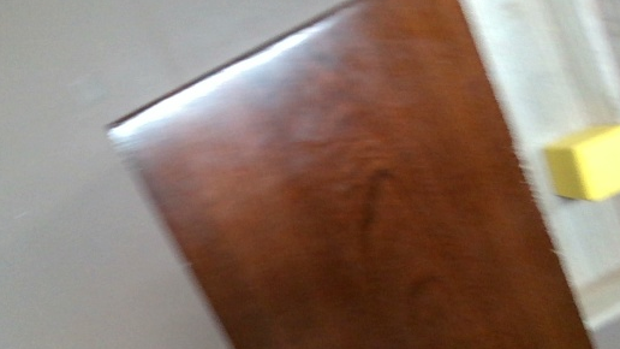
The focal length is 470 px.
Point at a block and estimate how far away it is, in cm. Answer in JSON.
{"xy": [597, 163], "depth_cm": 38.0}
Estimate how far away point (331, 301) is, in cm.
35.1
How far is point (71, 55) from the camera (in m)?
0.511
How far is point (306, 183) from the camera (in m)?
0.334
